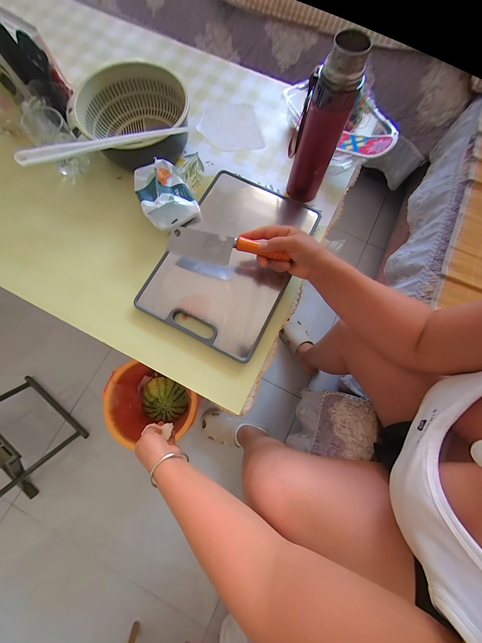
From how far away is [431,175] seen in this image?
0.723 meters

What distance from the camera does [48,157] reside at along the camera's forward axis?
0.375m

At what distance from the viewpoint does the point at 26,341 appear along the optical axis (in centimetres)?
112.8

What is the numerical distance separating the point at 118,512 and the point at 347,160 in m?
1.393

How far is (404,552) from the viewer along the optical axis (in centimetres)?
27.9

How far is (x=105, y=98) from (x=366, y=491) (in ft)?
2.998

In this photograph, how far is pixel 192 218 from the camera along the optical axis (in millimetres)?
420

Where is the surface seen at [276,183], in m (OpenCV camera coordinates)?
(0.078, -0.307, 0.461)

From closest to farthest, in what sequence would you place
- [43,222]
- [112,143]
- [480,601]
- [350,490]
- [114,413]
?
[480,601], [350,490], [112,143], [43,222], [114,413]

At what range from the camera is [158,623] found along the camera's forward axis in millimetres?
679

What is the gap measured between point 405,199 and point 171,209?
116.3cm

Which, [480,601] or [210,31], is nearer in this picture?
[480,601]

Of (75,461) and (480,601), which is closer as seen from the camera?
(480,601)

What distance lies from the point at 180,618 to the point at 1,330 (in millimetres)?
1434

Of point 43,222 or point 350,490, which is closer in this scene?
point 350,490

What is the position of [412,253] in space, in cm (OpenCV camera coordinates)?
(51.6, -20.4, 62.2)

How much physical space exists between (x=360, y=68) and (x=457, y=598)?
53.6 cm

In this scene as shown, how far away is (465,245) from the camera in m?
0.497

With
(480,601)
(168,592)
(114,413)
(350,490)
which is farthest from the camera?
(168,592)

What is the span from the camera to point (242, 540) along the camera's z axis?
0.831ft

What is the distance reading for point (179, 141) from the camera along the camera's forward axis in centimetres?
44.9

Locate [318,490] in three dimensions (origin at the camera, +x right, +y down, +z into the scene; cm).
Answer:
(12.6, 27.5, 33.6)

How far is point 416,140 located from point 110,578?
1985 millimetres
